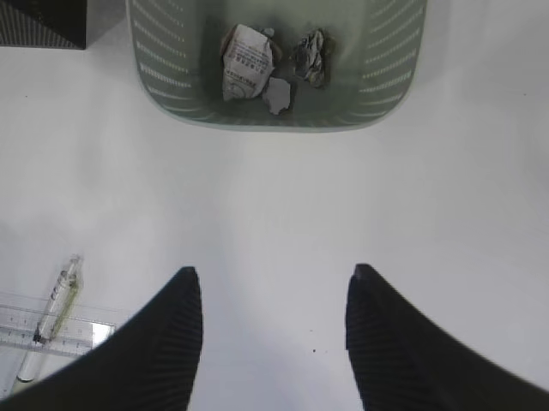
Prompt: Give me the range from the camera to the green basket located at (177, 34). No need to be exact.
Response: Maybe 11 in.

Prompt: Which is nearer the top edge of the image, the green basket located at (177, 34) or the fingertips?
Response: The green basket located at (177, 34) is nearer the top of the image than the fingertips.

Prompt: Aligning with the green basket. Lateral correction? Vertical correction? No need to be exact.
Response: Move 2 in to the left and 2 in up.

